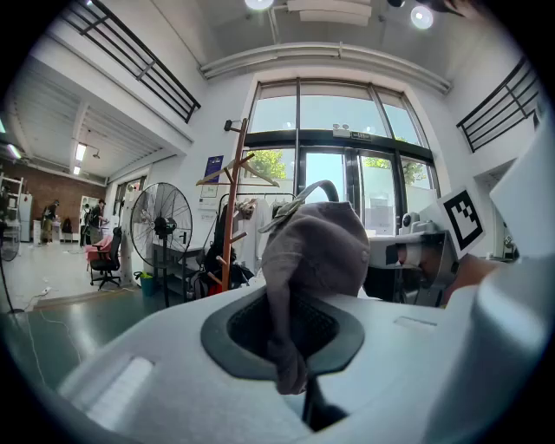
Estimate how far from the lens pixel (287, 167) is.
A: 10.3 ft
B: 16.6 ft
C: 6.4 ft
D: 3.9 ft
-> C
Distance of pixel (354, 111) from the lens?
A: 5.7 ft
B: 2.7 ft
C: 1.3 ft
-> A
how far past pixel (235, 190) is pixel (201, 154), depth-wise
A: 4.2 ft
B: 11.6 ft
C: 2.5 ft
D: 7.0 ft
-> A
How far off is pixel (235, 190) from pixel (382, 150)?
A: 8.1 ft
B: 5.5 ft
-> A
Say the depth of pixel (382, 150).
A: 5.5 ft
B: 9.6 ft
-> A
Is pixel (263, 170) out past 5 ft from the camera?
A: No
B: Yes
-> B
